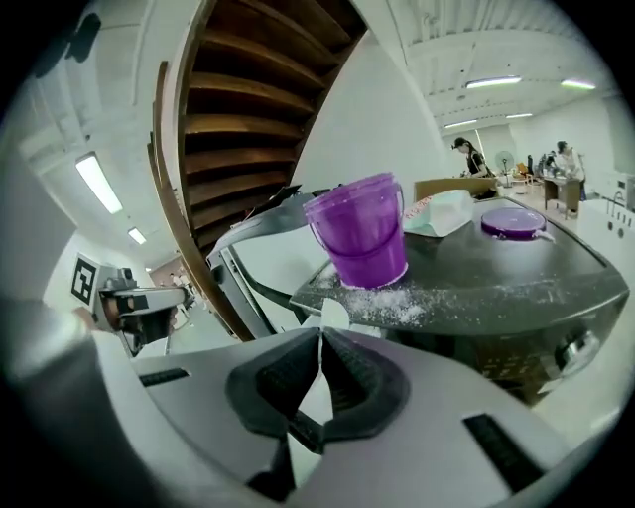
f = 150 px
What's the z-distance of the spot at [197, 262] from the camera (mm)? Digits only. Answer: 1156
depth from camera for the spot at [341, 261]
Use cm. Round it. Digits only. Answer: 25
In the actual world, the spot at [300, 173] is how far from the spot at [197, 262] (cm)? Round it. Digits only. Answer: 146
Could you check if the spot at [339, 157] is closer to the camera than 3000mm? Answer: Yes.
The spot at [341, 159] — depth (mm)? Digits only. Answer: 1347
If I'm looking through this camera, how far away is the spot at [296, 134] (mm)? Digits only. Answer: 1264
